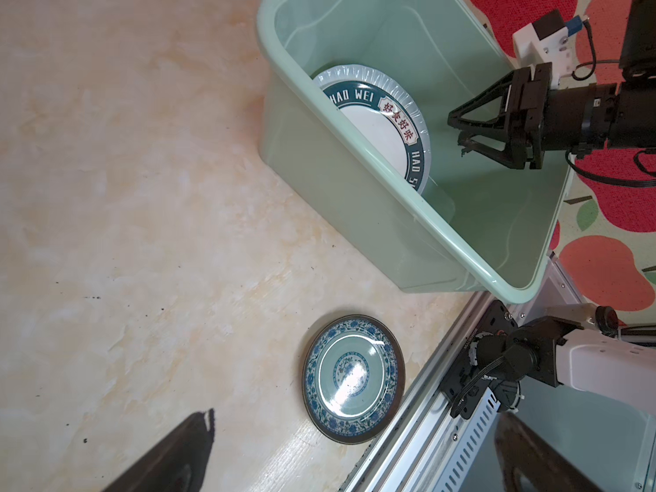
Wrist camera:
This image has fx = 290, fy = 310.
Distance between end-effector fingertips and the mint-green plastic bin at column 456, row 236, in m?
0.214

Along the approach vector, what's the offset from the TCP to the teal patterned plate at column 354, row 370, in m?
0.234

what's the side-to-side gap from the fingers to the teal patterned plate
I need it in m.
0.002 to the right

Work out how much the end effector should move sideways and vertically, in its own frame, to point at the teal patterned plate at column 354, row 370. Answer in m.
0.002 to the right; 0.223 down

